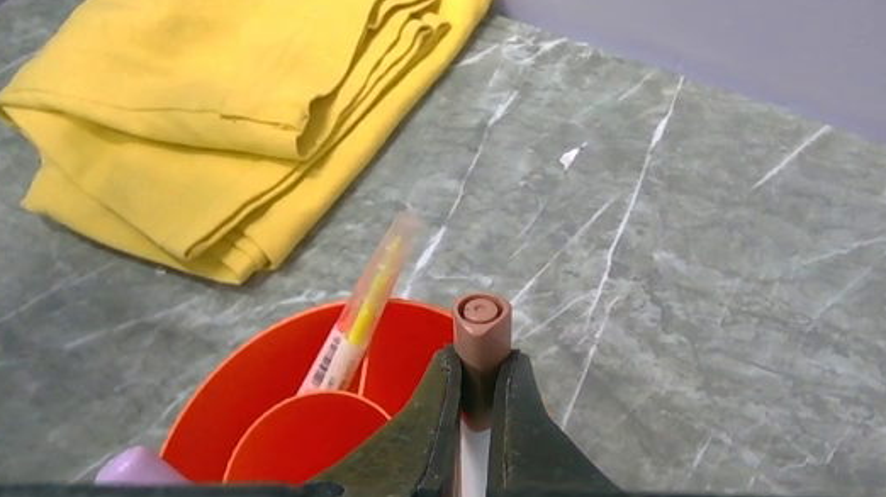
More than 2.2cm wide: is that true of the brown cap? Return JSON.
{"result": false}
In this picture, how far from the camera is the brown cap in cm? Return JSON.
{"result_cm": 13.6}
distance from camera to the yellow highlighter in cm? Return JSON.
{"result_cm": 24.1}
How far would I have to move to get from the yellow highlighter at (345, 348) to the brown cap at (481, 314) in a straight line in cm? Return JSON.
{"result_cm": 11.9}
